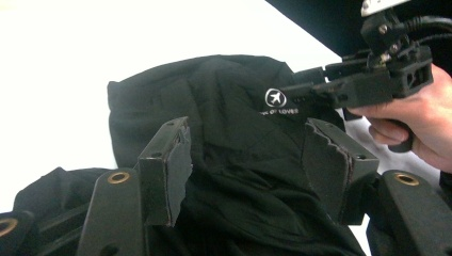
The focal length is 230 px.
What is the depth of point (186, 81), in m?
0.252
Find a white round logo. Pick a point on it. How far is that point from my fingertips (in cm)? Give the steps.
Where the fingertips would meet: at (245, 143), depth ≈ 11.4 cm
White round logo: at (275, 97), depth ≈ 26.2 cm
Forward = object depth - fingertip depth = 26.2 - 11.4 = 14.8 cm
Right of the fingertips ≈ 4.7 cm
Down from the fingertips ≈ -4.2 cm
Straight-line distance = sqrt(forward^2 + right^2 + down^2) = sqrt(14.8^2 + 4.7^2 + (-4.2)^2) = 16.1 cm
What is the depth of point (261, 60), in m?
0.311
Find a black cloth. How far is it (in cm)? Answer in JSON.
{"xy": [253, 213], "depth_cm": 19.4}
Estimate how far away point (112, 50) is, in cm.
27.0
